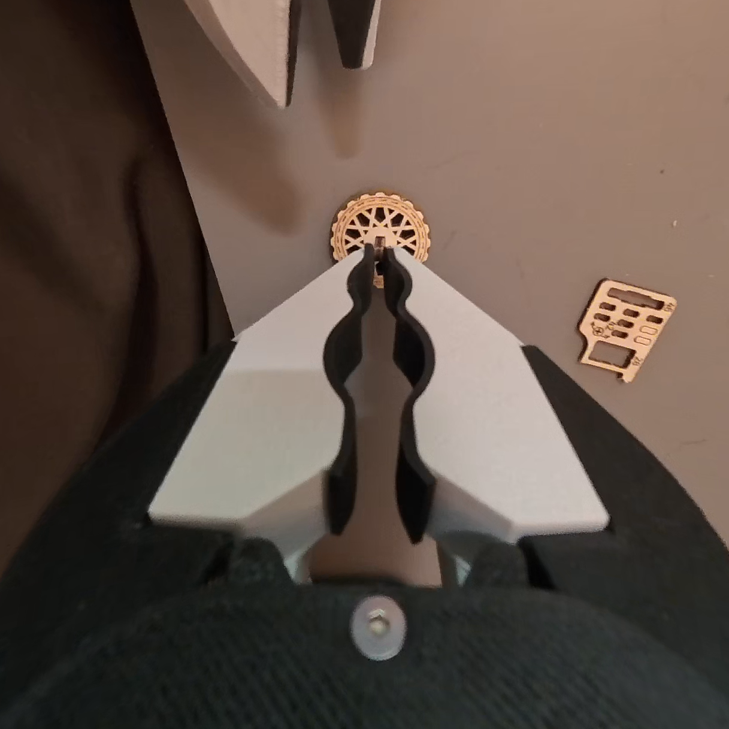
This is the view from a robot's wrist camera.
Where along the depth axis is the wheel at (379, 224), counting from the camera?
The wheel at (379, 224) sits about 6.3 inches away.

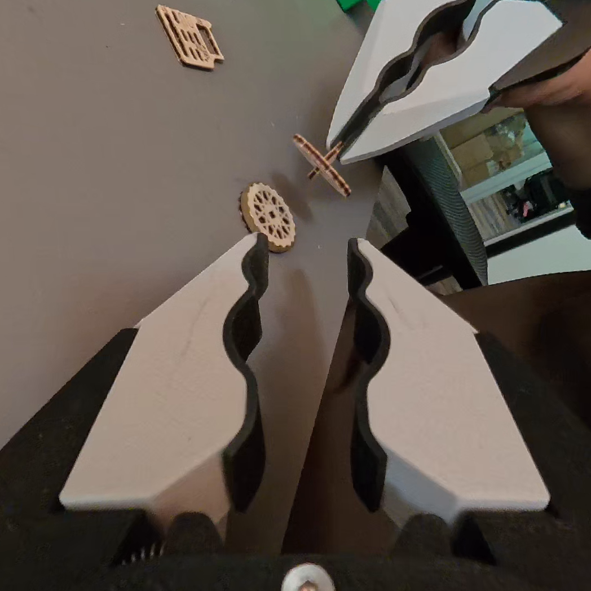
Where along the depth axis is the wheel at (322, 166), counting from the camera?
The wheel at (322, 166) sits about 7.5 inches away.

